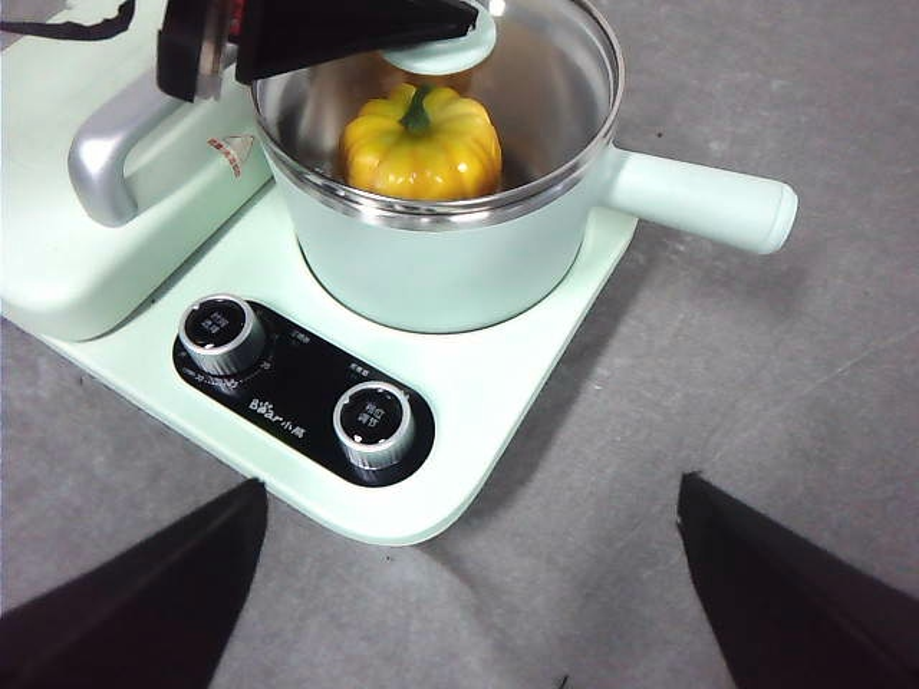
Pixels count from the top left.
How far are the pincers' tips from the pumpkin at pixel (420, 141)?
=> 22.6 centimetres
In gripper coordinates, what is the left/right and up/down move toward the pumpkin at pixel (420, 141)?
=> left: 2.5 centimetres; up: 5.0 centimetres
